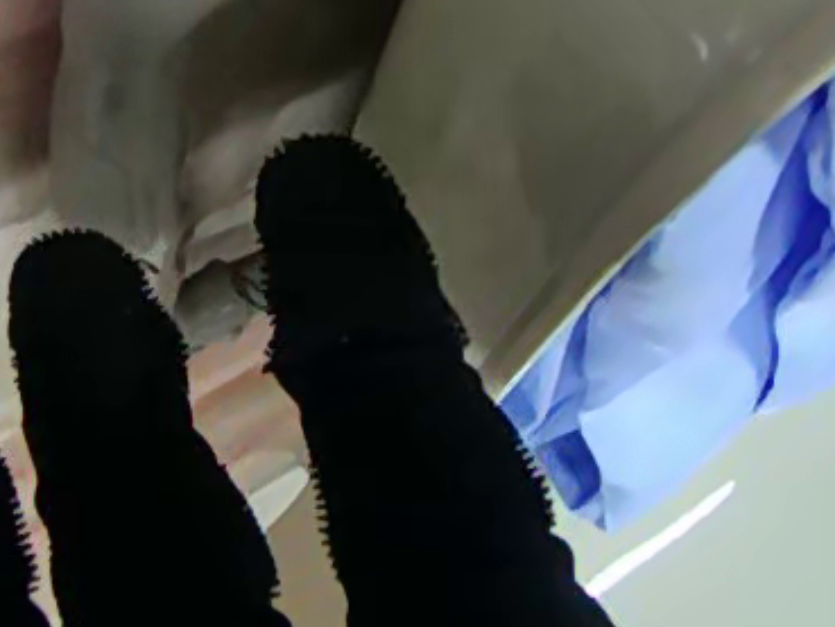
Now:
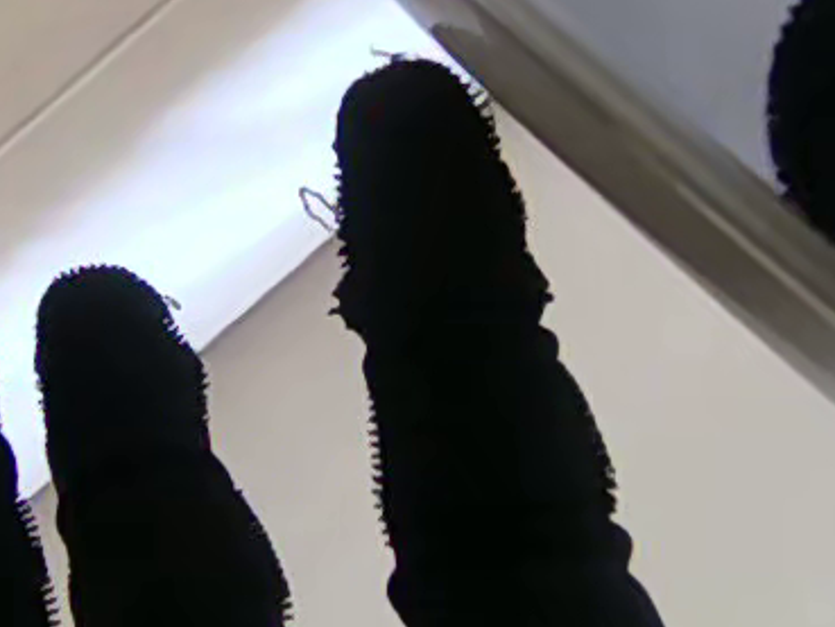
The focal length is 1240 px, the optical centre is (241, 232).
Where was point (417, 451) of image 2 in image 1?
on the gripper
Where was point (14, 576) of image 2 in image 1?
on the gripper
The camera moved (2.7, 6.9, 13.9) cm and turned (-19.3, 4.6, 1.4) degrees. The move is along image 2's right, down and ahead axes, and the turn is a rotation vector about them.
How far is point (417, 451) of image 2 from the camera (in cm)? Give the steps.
Same point in image 1: it moves with the camera, so can't triangulate
Estimated depth ≈ 11.1 cm
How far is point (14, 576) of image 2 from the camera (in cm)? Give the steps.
Same point in image 1: it moves with the camera, so can't triangulate
Estimated depth ≈ 10.6 cm
